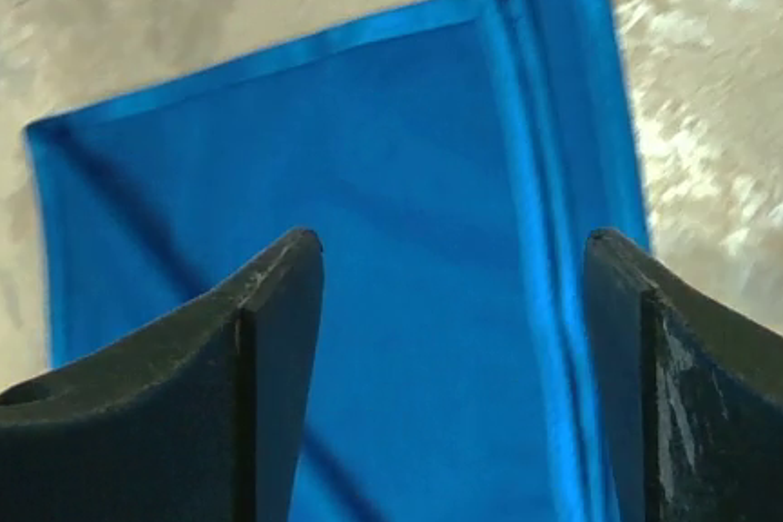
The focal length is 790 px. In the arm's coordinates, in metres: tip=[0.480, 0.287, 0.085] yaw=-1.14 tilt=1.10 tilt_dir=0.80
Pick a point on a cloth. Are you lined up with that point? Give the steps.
Cloth: at (448, 251)
Where the gripper would land, going straight down: (610, 238)
Gap right in the picture ≈ -0.052 m
Gap up in the picture ≈ -0.004 m
Picture right, in the arm's axes = (cos(yaw), sin(yaw)) = (cos(-1.14), sin(-1.14)) = (0.418, -0.909)
Picture up, in the arm's axes = (-sin(yaw), cos(yaw)) = (0.909, 0.418)
Move = gap right · picture right + gap up · picture up = -0.052 · (0.418, -0.909) + (-0.004) · (0.909, 0.418) = (-0.025, 0.046) m
Target = tip + move = (0.480, 0.287) + (-0.025, 0.046) = (0.455, 0.333) m
Distance to move = √((-0.025)² + 0.046²) = 0.052 m
Lined up (within 0.02 m)? 0.052 ≥ 0.02, so no
